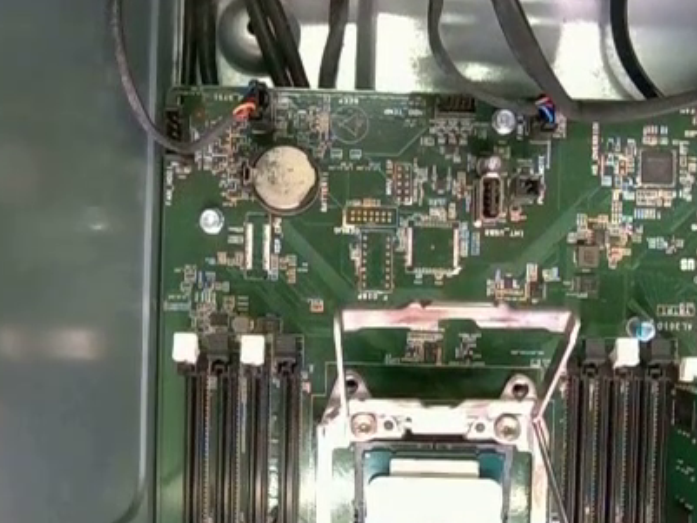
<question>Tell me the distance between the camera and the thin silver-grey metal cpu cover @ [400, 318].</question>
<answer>8.8 inches</answer>
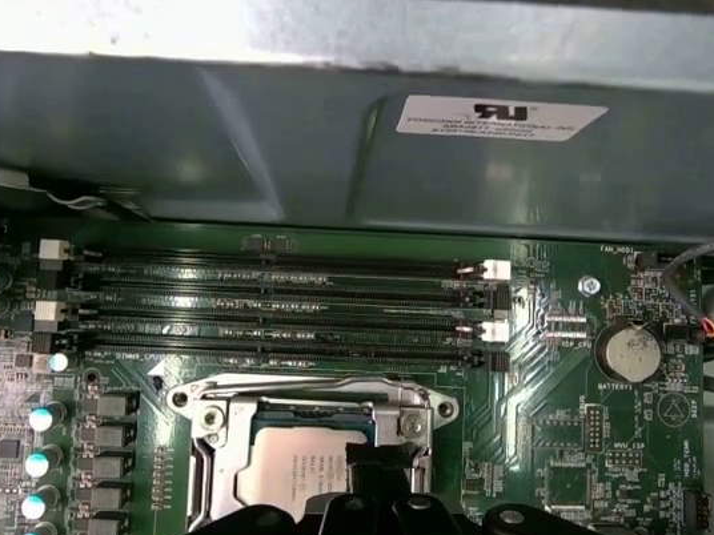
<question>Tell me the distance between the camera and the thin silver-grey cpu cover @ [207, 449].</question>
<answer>7.1 inches</answer>
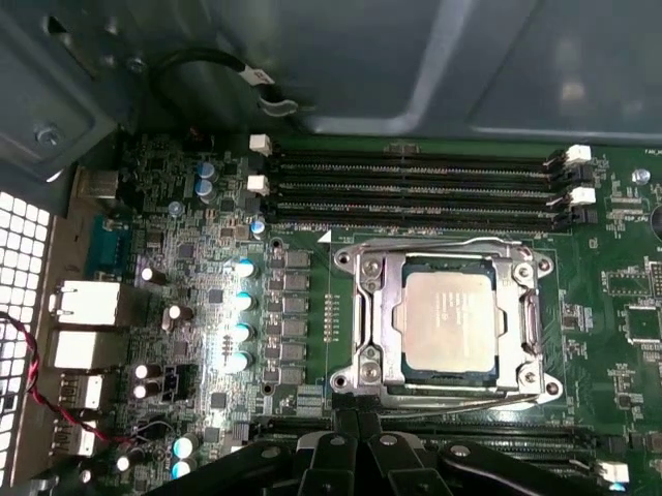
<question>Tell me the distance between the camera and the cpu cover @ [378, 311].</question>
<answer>7.2 inches</answer>
